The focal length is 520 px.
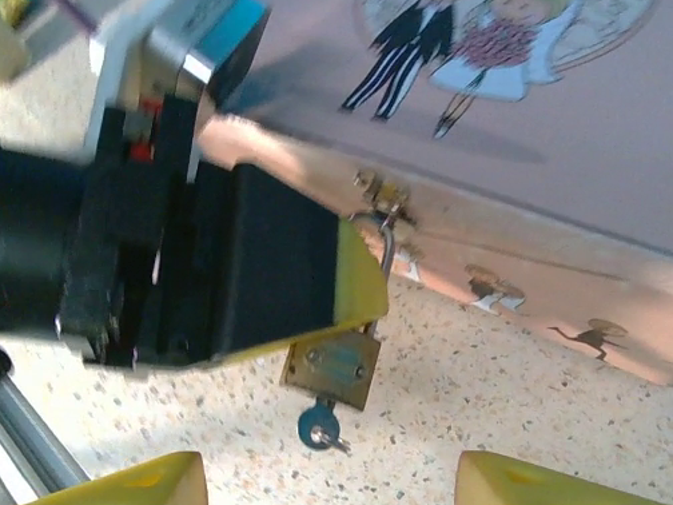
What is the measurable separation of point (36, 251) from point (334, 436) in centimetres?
10.4

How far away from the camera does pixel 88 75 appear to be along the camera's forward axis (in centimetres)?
41.9

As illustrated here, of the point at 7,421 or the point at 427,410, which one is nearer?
the point at 427,410

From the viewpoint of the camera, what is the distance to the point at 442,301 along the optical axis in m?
0.25

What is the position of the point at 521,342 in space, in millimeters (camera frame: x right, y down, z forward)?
(82, 40, 231)

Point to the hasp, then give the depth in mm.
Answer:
(381, 199), 200 mm

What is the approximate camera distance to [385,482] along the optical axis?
0.705ft

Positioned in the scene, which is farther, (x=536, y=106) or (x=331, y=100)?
(x=331, y=100)

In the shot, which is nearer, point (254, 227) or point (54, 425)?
point (254, 227)

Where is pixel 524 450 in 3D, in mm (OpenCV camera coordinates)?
(76, 80, 209)

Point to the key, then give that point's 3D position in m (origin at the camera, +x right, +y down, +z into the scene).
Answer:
(319, 433), at (-0.006, 0.060, 0.169)

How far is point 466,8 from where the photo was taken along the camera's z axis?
0.706ft

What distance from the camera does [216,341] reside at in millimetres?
142

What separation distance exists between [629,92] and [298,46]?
0.13 m

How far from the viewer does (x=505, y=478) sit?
0.08 meters

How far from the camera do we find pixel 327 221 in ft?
0.53

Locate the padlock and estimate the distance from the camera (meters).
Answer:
(334, 364), 0.173 meters

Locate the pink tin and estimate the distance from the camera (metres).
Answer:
[588, 160], 0.172 metres

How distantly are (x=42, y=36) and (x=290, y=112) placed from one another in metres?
0.38

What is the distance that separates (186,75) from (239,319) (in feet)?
0.26

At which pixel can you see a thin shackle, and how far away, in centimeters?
(391, 241), 19.9 centimeters

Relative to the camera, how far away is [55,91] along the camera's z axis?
419 millimetres
